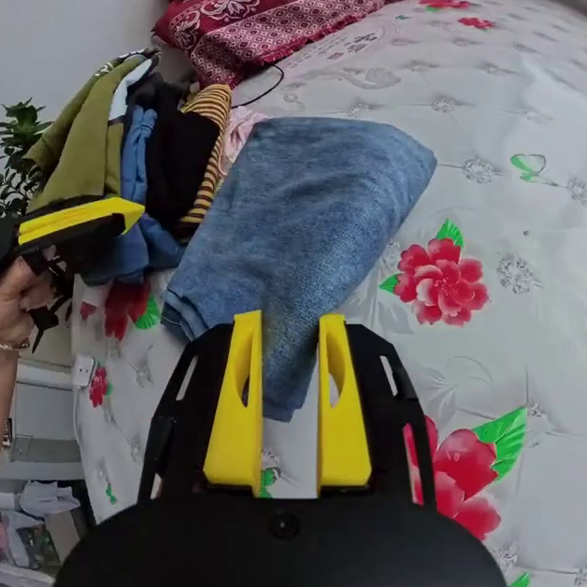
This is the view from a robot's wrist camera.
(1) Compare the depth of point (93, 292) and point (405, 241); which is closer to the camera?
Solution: point (405, 241)
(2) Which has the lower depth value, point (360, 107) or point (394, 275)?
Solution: point (394, 275)
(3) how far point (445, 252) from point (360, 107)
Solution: about 24.0cm
